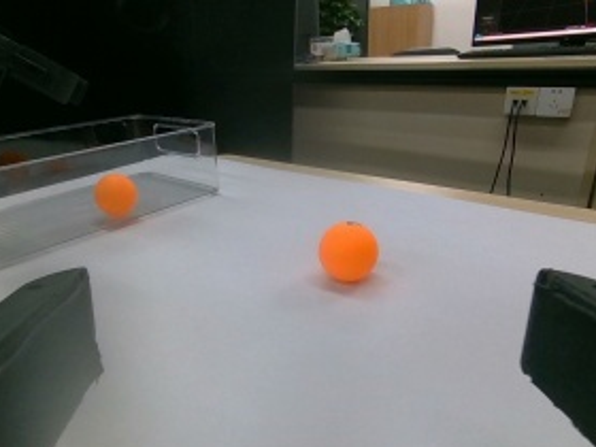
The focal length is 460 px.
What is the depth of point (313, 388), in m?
0.222
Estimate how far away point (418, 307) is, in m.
0.282
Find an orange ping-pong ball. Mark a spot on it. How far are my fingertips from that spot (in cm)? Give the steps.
Where the fingertips would meet: pixel (301, 282), depth ≈ 11.2 cm
Orange ping-pong ball: pixel (350, 245), depth ≈ 29.5 cm
Forward = object depth − fingertip depth = 29.5 − 11.2 = 18.3 cm
Right of the fingertips ≈ 4.5 cm
Down from the fingertips ≈ -1.2 cm
Straight-line distance = √(forward² + right² + down²) = √(18.3² + 4.5² + (-1.2)²) = 18.9 cm
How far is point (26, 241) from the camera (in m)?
0.376
